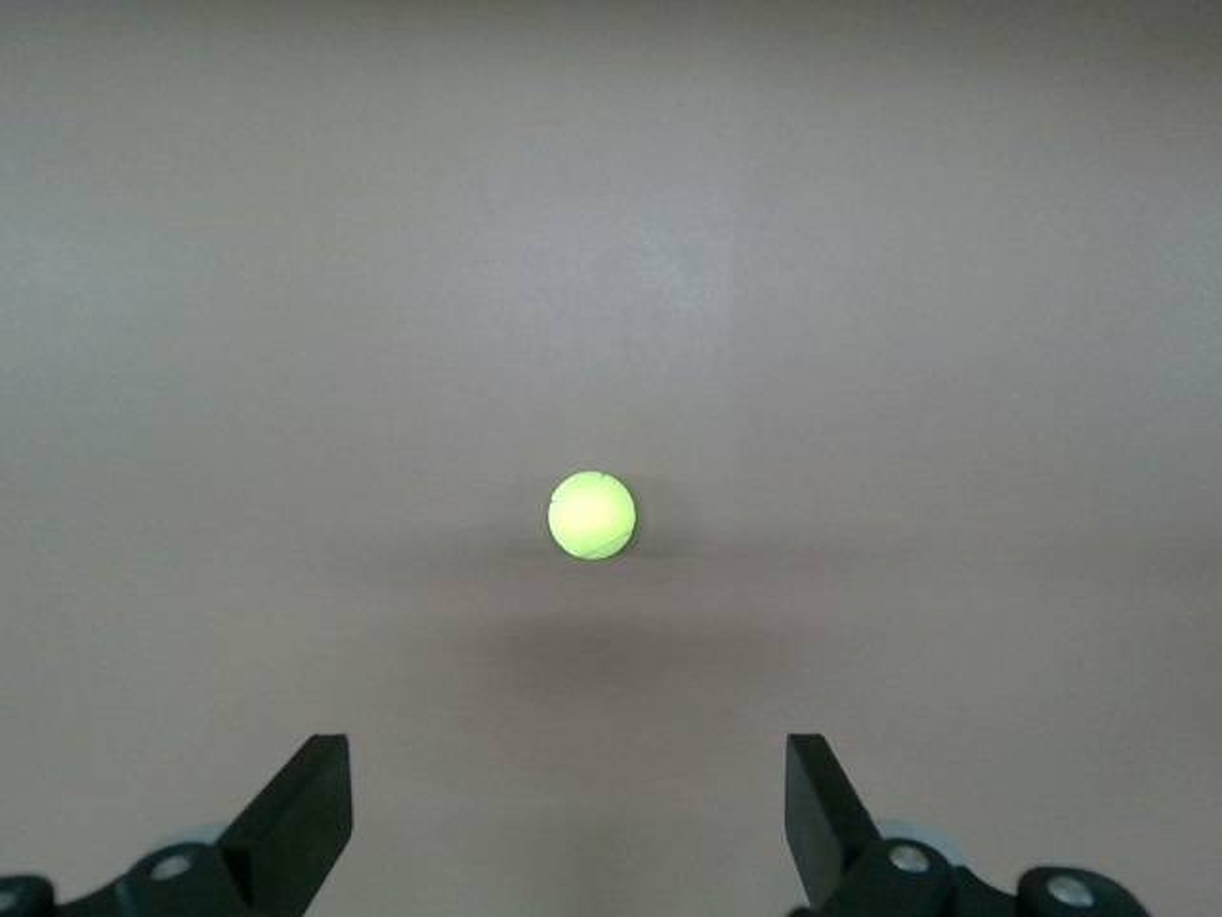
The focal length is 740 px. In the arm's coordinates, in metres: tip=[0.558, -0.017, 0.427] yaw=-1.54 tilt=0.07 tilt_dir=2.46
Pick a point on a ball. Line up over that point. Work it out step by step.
Ball: pixel (594, 518)
Where the gripper would land: (628, 470)
Offset right in the image ≈ -0.025 m
Offset up in the image ≈ -0.029 m
Image right, in the arm's axes = (cos(yaw), sin(yaw)) = (cos(-1.54), sin(-1.54)) = (0.031, -1.000)
Image up, in the arm's axes = (-sin(yaw), cos(yaw)) = (1.000, 0.031)
Move = offset right × image right + offset up × image up = -0.025 × (0.031, -1.000) + (-0.029) × (1.000, 0.031) = (-0.030, 0.024) m
Goal = tip + move = (0.558, -0.017) + (-0.030, 0.024) = (0.528, 0.007) m
Length of the move = √((-0.030)² + 0.024²) = 0.038 m
Lined up already (within 0.02 m)? 0.038 ≥ 0.02, so no
